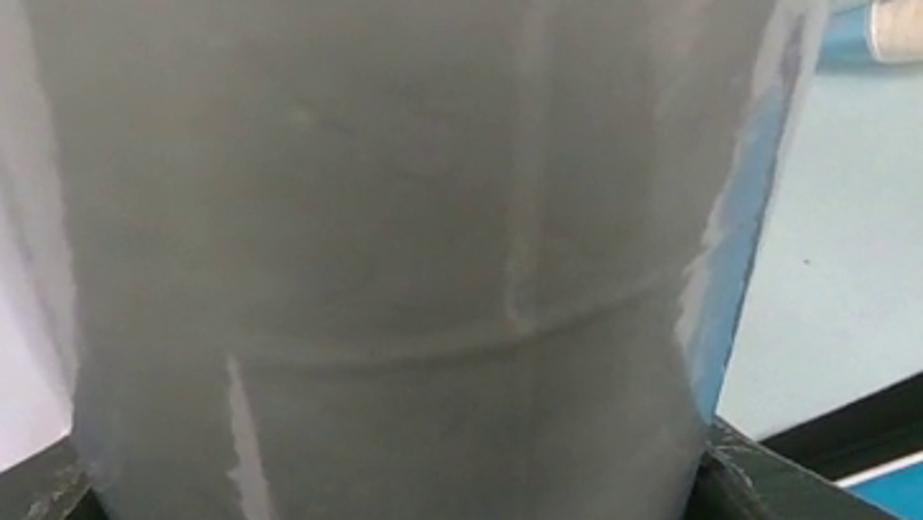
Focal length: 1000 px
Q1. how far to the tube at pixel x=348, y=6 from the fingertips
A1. Approx. 104 mm.

